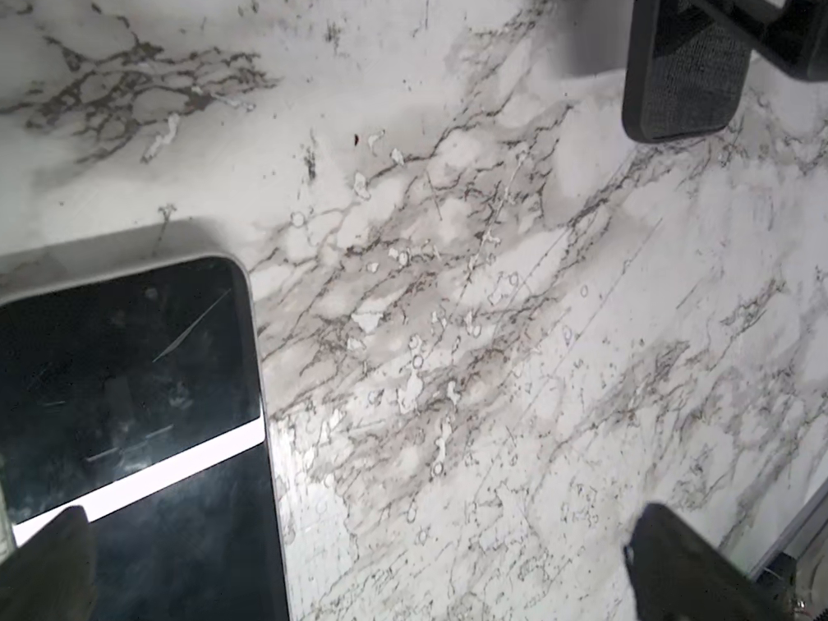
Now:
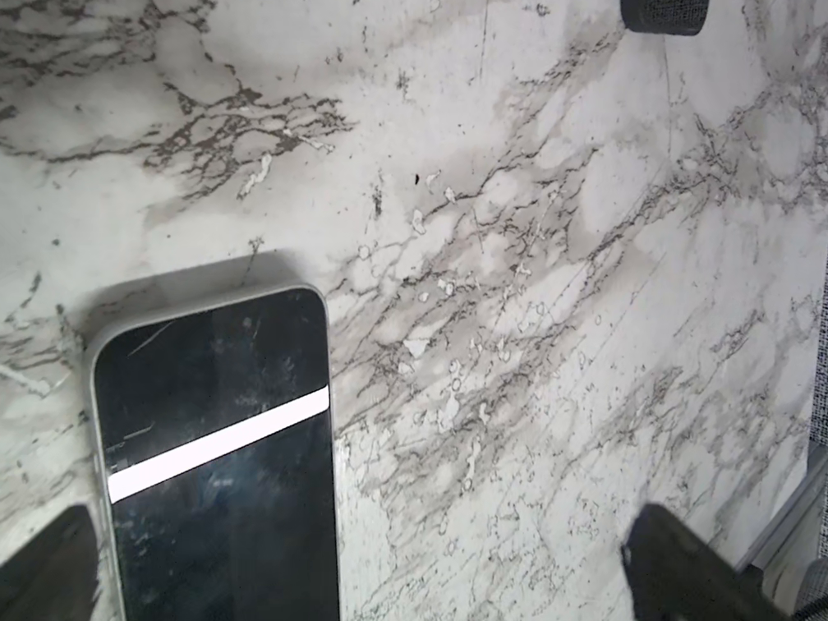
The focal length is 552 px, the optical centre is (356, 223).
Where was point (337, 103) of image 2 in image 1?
[254, 58]
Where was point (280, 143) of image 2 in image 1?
[189, 101]
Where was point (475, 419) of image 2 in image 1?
[442, 398]
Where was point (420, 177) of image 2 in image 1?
[361, 138]
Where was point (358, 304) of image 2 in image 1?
[294, 275]
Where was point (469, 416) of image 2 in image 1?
[435, 396]
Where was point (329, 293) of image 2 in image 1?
[258, 264]
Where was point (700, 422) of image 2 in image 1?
[713, 401]
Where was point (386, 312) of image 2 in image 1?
[329, 284]
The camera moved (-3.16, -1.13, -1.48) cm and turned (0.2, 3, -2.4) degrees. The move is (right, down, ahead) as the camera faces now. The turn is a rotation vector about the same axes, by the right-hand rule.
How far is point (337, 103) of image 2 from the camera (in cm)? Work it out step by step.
Same point in image 1: (254, 58)
Lens distortion: small, but non-square pixels can throw off triangulation
Depth by eye ~ 18.3 cm
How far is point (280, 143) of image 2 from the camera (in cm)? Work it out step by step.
Same point in image 1: (189, 101)
Lens distortion: small
With the camera's turn undone = (189, 101) rotated by (-0.2, -3, 2.4) degrees = (162, 93)
Disparity in x = 162 - 280 = -118 px
Pixels from centre = 162 - 356 = -194 px
Depth = (focal length * move right - pixels from centre * move ahead) / disparity = (552 * (-3.16) - (-194) * (-1.48)) / (-118) = (-1744.32 - 287.12) / (-118) = -2031.44 / (-118) = 17.2 cm
